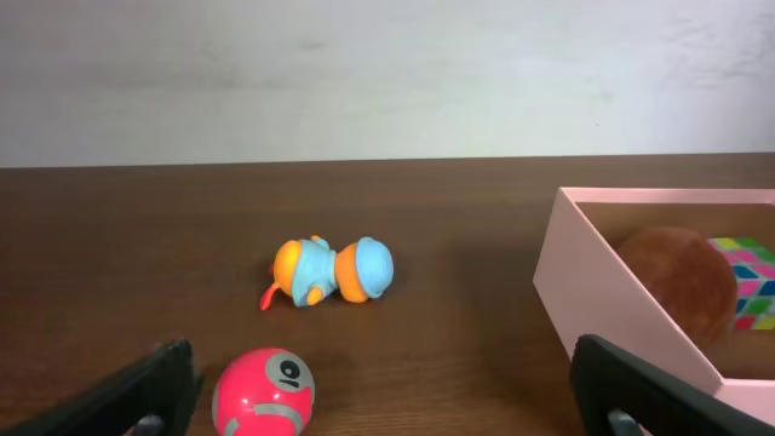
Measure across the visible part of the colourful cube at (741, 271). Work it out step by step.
Real size ≈ 7.8 cm
Endpoints: (741, 237), (741, 328)
Size in pixels = 328 − 237 = 91 px
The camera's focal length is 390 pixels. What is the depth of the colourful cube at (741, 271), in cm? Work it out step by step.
Distance = focal length × real size ÷ size in pixels = 390 × 7.8 ÷ 91 = 33.4 cm
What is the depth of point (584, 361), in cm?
9.0
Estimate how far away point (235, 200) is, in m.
0.509
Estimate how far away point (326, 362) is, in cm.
29.7
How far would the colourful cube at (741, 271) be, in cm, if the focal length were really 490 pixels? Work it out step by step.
Distance = focal length × real size ÷ size in pixels = 490 × 7.8 ÷ 91 = 42.0 cm
